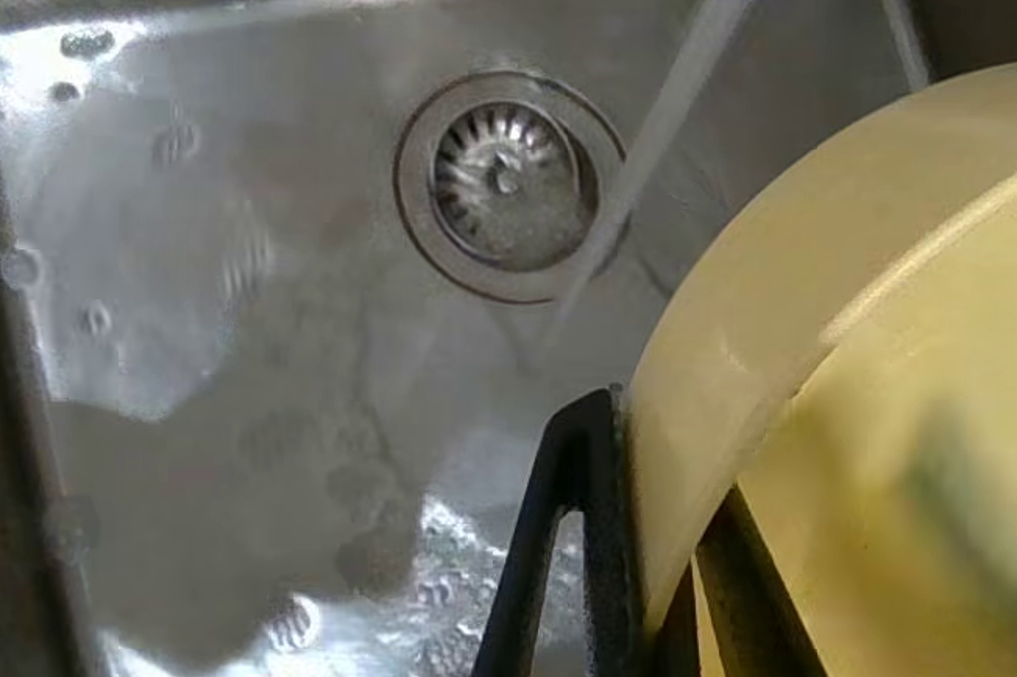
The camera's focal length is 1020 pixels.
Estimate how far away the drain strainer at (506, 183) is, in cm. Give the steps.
Physical span ≈ 10.0 cm
Edge pixels: (404, 135), (590, 223)
Apparent span = √((590 − 404)² + (223 − 135)²) = 206 px
Depth = focal length × physical span ÷ apparent span = 1020 × 10.0 ÷ 206 = 49.5 cm
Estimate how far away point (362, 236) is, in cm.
47.9
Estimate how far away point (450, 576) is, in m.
0.46
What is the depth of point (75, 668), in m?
0.42
